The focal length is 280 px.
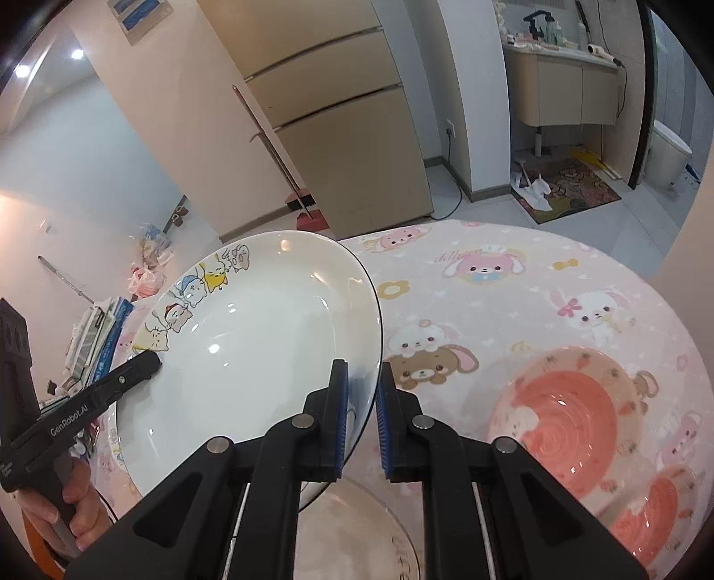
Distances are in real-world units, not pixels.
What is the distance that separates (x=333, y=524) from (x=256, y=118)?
1.432 metres

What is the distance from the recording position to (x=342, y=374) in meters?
0.101

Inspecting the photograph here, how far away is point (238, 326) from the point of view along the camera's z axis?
0.190m

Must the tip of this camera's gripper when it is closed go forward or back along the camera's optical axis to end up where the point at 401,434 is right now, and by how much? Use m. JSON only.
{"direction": "back", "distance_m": 0.057}

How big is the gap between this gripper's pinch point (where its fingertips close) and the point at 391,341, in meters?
0.135

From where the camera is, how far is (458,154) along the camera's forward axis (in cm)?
122.8

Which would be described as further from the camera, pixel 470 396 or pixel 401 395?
pixel 470 396

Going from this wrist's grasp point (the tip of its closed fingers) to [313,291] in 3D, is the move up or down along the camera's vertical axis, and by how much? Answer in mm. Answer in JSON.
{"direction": "up", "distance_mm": 41}

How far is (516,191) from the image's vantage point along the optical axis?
1.254 metres

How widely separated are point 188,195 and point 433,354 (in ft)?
6.345

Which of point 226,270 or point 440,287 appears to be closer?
point 226,270

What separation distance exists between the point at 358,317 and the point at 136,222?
127.60 inches

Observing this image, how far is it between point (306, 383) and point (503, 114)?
135.5 cm

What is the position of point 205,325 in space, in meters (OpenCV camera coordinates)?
(-0.122, 0.022, 0.200)

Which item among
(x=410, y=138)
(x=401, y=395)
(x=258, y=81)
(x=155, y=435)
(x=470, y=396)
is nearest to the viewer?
(x=401, y=395)

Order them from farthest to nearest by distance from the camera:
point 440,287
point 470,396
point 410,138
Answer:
point 410,138
point 440,287
point 470,396

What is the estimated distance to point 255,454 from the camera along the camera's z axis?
0.213ft

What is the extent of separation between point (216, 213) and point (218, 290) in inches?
71.80

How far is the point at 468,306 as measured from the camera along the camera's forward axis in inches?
9.94

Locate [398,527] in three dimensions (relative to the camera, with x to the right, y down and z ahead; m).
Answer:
(0.030, 0.158, 0.138)

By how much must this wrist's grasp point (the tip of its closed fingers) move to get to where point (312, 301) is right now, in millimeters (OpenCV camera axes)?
(-28, -34, 45)

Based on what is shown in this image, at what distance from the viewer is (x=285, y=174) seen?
128.9cm

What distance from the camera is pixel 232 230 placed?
6.042 ft

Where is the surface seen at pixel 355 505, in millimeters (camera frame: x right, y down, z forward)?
(0, 158, 165)

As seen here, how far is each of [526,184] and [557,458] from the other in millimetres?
1601

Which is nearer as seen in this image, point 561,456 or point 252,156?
point 561,456

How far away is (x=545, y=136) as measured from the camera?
4.258 ft
